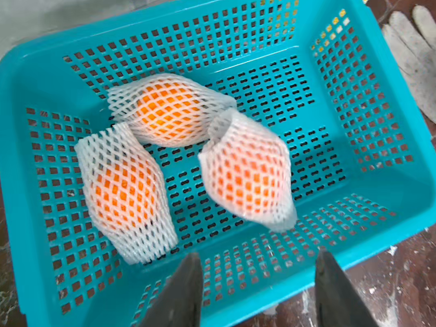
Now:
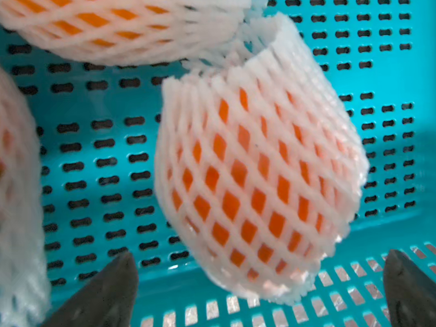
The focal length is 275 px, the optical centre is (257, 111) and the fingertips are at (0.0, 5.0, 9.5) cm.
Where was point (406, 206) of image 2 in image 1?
[340, 180]
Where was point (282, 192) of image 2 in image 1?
[255, 178]
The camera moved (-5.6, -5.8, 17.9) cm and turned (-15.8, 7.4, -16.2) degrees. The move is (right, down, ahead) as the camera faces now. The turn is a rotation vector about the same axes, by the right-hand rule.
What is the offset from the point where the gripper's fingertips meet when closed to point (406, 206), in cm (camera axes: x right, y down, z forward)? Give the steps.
Same point in image 1: (340, 180)
Lens distortion: small
Without the rotation = (340, 180) rotated by (15.8, -7.4, 16.2) degrees = (290, 117)
Shift in x = 290 − 406 = -116 px
Pixels from centre = 290 − 257 = 33 px
Depth = (focal length × move right − pixels from centre × move ahead) / shift = (275 × (-5.6) − 33 × 17.9) / (-116) = (-1540 − 590.7) / (-116) = -2130.7 / (-116) = 18.4 cm
Right of the camera ≈ 9.9 cm
Down from the camera ≈ 6.0 cm
From the fingertips = (right, down, depth) − fingertips = (9.9, 6.0, 18.4) − (0.0, 5.0, 9.5) = (9.9, 1.0, 8.9) cm
Would closing now pinch that exact spot? no
